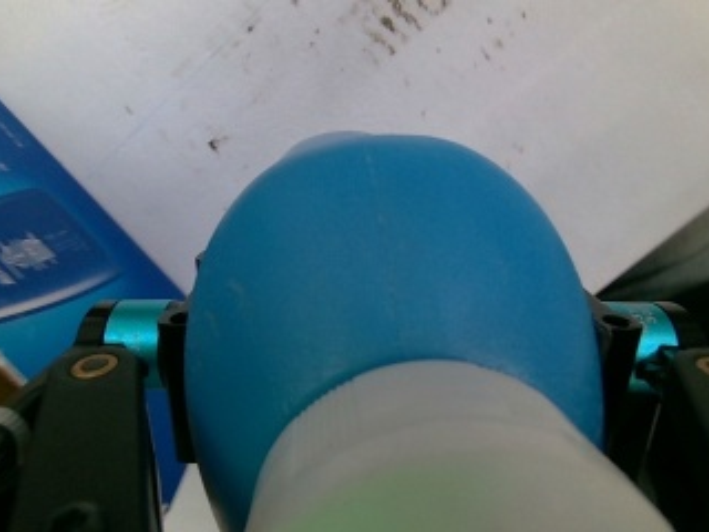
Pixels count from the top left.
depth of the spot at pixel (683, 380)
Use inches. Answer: 2.8 inches.
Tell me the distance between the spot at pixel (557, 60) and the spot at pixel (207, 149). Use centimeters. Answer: 23.6 centimeters.
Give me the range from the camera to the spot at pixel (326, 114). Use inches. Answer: 12.4 inches.
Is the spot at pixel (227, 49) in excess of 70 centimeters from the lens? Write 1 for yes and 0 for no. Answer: 0
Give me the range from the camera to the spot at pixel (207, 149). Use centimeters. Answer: 31.6 centimeters.
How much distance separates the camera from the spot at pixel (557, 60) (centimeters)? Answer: 31.6 centimeters.
